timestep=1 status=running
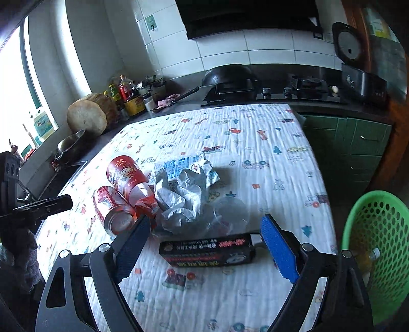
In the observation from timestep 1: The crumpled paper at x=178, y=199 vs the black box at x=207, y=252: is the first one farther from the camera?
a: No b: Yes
b
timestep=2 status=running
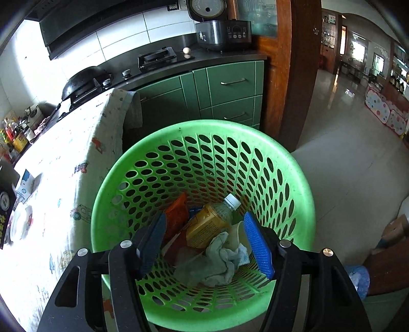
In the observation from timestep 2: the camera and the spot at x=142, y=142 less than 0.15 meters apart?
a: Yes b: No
b
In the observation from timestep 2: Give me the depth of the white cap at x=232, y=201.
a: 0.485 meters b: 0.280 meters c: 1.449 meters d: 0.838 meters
b
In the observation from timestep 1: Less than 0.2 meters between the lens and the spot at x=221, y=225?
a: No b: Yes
b
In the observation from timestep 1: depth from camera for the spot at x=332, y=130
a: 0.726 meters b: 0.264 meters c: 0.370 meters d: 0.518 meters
d
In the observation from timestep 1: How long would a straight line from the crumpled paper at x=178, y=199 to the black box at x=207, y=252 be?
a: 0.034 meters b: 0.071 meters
b
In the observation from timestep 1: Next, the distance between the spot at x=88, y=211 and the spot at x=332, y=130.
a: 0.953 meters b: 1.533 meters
a
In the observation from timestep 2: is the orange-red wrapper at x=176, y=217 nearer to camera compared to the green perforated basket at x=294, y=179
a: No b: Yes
a
